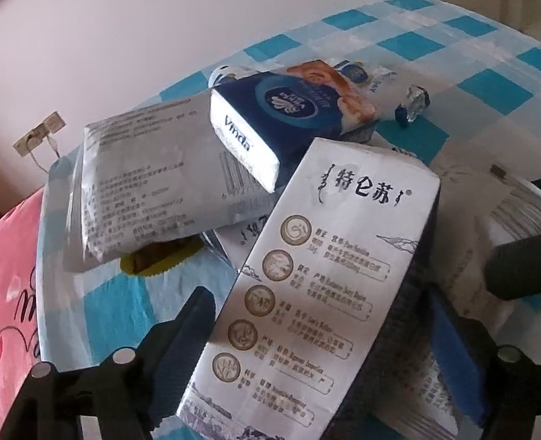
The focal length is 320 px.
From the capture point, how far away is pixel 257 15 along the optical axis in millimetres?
1169

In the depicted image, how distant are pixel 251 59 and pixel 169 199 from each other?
0.796ft

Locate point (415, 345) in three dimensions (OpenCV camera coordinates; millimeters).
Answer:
(51, 47, 102)

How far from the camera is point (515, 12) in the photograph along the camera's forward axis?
1.087 metres

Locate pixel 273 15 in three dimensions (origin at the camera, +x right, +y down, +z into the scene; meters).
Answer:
(-0.013, -0.872, 1.181)

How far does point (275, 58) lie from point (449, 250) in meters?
0.274

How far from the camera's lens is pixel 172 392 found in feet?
0.258

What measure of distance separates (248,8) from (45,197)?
122.3 cm

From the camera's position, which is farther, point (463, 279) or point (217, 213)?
point (217, 213)

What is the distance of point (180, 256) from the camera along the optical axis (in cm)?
17.5

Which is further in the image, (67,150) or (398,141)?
(67,150)

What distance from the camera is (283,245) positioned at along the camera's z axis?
0.108 metres

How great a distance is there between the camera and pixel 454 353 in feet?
0.241

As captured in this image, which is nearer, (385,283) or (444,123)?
(385,283)

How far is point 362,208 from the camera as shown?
10.3 cm

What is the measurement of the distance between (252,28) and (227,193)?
133.6cm

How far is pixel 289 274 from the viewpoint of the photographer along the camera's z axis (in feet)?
0.340

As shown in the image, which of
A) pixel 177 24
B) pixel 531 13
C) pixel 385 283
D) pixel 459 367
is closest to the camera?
pixel 459 367

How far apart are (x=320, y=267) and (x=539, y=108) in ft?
0.757

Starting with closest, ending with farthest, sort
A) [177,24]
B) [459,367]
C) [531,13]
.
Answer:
1. [459,367]
2. [177,24]
3. [531,13]

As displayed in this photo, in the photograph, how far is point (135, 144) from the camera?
0.496 ft

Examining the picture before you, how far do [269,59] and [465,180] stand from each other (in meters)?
0.253

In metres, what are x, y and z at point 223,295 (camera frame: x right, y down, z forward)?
(-0.025, 0.039, 0.165)
